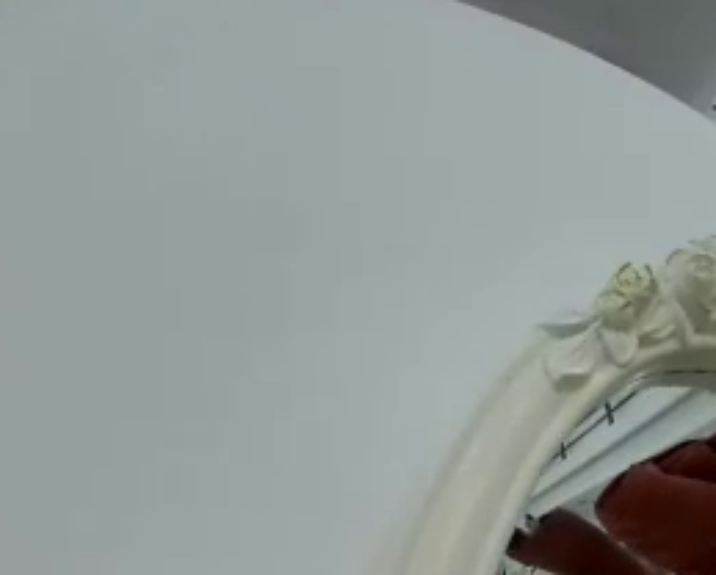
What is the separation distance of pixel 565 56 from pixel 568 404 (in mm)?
654

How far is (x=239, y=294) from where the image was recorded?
23.5cm

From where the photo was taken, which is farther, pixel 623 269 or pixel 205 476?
pixel 623 269

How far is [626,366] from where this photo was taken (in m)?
0.195

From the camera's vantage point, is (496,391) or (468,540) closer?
(468,540)

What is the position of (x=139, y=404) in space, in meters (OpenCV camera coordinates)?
(-0.107, 0.050, 0.194)

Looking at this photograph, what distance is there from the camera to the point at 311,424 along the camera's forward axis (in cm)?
18.4

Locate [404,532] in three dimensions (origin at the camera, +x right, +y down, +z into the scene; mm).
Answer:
(15, 96, 146)

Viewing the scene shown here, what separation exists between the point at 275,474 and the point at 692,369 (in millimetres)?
269

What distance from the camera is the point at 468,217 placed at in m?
0.280

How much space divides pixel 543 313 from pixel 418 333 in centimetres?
7.5

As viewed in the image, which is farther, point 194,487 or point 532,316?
point 532,316

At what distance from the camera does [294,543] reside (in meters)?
0.149

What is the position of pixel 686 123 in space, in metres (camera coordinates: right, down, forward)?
(0.492, -0.302, 0.546)

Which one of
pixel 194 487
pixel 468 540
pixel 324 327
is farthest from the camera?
pixel 324 327

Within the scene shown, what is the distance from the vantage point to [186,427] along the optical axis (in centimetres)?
18.6

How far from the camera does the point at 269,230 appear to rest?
10.55 inches

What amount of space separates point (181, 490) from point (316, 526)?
62mm

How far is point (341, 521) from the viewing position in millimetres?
154

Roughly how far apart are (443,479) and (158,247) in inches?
8.44

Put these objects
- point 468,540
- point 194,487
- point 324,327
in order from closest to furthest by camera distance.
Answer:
point 468,540, point 194,487, point 324,327

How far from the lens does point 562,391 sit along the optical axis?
0.182m

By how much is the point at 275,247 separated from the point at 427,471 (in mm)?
158
